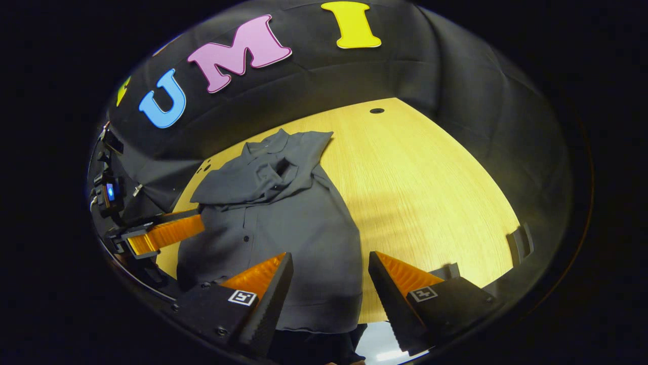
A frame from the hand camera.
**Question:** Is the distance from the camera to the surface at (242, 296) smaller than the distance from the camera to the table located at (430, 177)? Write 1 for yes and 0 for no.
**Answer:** 1

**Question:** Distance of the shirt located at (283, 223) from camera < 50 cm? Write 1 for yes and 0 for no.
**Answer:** 1

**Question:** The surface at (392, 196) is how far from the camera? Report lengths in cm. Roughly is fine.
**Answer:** 26 cm

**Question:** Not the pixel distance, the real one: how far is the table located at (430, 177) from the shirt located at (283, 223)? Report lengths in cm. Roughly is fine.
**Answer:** 30 cm

